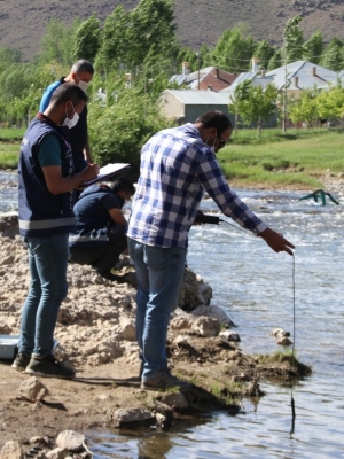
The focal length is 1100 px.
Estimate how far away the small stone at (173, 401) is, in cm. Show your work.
Edge pixels: (161, 400), (187, 400)
Actual span: about 18.9 cm
Apparent span = 187 - 161 = 26 px
Distance from the camera = focal length * actual span / apparent span = 1100 * 18.9 / 26 = 799.6 cm
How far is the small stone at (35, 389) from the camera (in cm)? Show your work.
Edge pixels: (22, 381), (42, 400)
Actual span: about 19.0 cm
Apparent span = sqrt((42 - 22)^2 + (400 - 381)^2) = 28 px
Distance from the camera = focal length * actual span / apparent span = 1100 * 19.0 / 28 = 746.4 cm
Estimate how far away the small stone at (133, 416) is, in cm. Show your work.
Edge pixels: (112, 419), (153, 413)
Actual span: about 28.1 cm
Apparent span = sqrt((153 - 112)^2 + (419 - 413)^2) = 41 px
Distance from the camera = focal length * actual span / apparent span = 1100 * 28.1 / 41 = 753.9 cm
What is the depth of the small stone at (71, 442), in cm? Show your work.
Edge pixels: (55, 440), (85, 440)
Actual span: about 18.2 cm
Apparent span = 85 - 55 = 30 px
Distance from the camera = focal length * actual span / apparent span = 1100 * 18.2 / 30 = 667.3 cm
